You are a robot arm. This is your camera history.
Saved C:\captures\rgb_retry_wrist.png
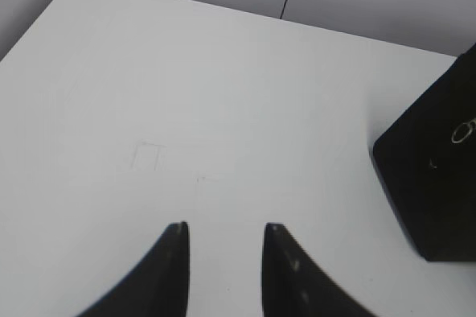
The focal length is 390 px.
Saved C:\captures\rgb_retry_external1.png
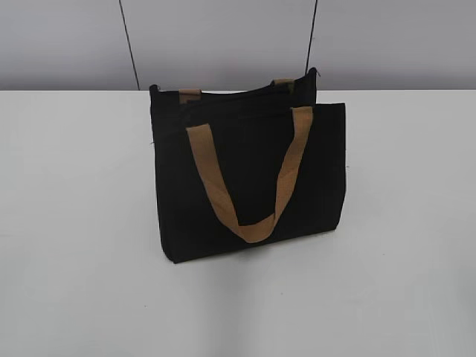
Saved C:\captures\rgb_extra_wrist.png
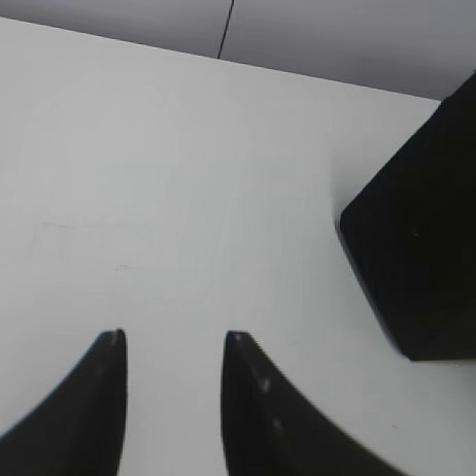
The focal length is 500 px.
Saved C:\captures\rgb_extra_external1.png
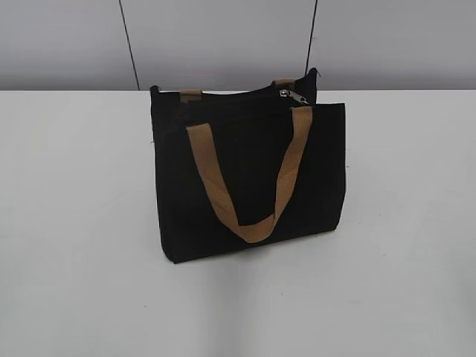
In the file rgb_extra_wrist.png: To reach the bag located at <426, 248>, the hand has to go right.
